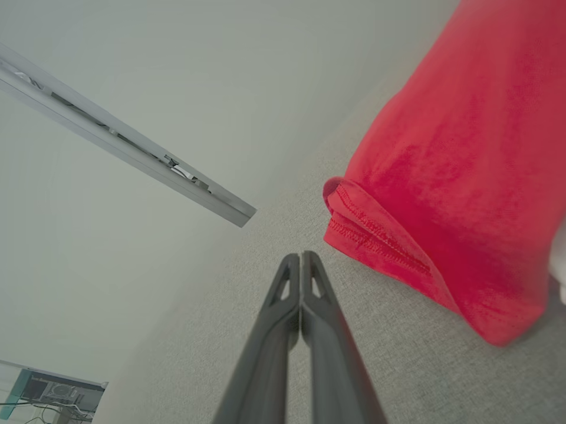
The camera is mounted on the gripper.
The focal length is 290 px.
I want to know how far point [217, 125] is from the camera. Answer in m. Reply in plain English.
About 0.688 m from the camera.
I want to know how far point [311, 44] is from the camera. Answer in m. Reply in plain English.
The camera is 0.608 m from point [311, 44].
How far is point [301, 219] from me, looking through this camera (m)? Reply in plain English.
It's roughly 0.340 m from the lens.
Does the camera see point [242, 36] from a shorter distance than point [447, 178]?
No.
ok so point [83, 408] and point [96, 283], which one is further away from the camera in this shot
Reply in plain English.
Point [83, 408], I'd say.
